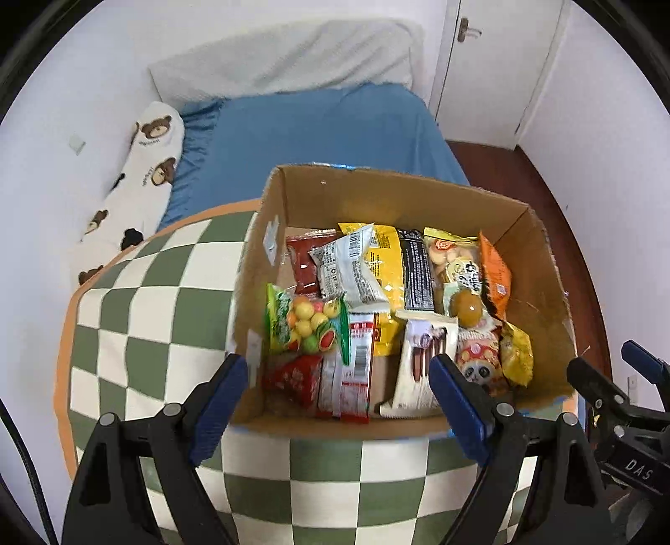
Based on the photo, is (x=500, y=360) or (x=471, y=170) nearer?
(x=500, y=360)

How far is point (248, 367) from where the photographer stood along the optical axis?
0.640ft

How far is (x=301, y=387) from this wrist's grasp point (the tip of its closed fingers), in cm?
11.1

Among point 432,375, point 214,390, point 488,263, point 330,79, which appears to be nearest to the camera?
point 214,390

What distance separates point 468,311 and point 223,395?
0.250m

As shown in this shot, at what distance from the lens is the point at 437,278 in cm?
28.5

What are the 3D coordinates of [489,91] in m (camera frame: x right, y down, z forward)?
(1.020, -1.272, 1.108)

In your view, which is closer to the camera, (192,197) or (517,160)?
(192,197)

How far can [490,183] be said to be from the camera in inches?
54.21

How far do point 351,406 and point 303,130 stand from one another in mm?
1032

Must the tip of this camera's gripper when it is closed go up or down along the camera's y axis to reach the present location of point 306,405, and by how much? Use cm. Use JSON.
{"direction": "down", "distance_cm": 8.3}

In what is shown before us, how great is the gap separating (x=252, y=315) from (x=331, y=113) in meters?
1.087

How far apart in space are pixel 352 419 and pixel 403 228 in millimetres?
227

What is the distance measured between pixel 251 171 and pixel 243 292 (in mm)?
808

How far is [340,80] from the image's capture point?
105.7 centimetres

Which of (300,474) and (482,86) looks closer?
(300,474)

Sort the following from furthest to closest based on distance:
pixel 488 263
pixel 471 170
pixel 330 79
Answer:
pixel 471 170, pixel 330 79, pixel 488 263

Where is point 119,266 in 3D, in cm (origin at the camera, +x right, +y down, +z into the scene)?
(-37.2, -3.0, 32.4)

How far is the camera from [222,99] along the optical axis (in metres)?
1.035

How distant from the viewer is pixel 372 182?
0.253m

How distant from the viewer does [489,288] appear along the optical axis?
257 millimetres

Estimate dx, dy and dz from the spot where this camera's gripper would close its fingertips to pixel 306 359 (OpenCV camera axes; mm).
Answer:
(-26, 34, 94)

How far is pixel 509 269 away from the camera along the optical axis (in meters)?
0.297

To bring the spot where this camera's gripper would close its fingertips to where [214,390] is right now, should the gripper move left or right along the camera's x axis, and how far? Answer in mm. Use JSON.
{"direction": "left", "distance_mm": 43}

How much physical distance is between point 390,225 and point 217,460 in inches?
13.67

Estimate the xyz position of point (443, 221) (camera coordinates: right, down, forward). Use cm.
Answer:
(13.5, -7.7, 29.3)

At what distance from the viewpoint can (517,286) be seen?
0.918ft
